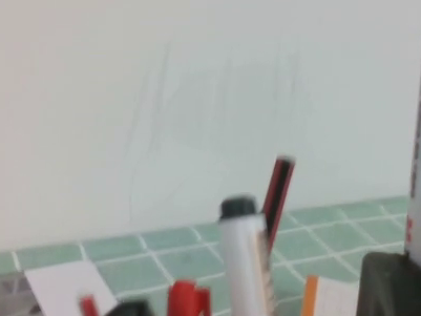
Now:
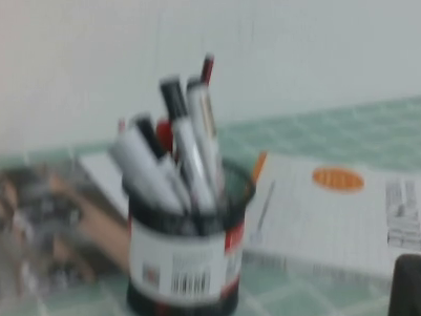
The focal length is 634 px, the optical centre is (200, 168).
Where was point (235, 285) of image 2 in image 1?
out of view
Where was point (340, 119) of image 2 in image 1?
[403, 215]
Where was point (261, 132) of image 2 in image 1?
[300, 234]
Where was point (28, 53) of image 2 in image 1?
out of view
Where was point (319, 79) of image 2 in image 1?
[376, 158]
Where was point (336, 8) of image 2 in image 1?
[408, 65]
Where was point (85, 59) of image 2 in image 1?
[48, 120]
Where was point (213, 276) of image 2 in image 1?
out of view
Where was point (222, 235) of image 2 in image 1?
out of view
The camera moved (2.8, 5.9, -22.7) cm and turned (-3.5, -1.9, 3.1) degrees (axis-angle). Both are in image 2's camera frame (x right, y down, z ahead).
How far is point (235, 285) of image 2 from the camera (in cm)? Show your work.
Same point in image 1: out of view, so can't triangulate
Depth ≈ 43.5 cm
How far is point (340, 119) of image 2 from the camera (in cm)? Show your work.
Same point in image 1: (403, 215)
Lens distortion: small
Corrected for the turn = (403, 215) rotated by (3.5, 1.9, -3.1) degrees = (427, 165)
Disparity in x = 427 - 340 = 87 px
Pixels from centre = 427 - 200 = 227 px
Depth = (focal length · move right - pixels from centre · move ahead) / disparity = (634 · 2.8 - 227 · (-22.7)) / 87 = (1775.2 - (-5152.9)) / 87 = 6928.1 / 87 = 79.6 cm
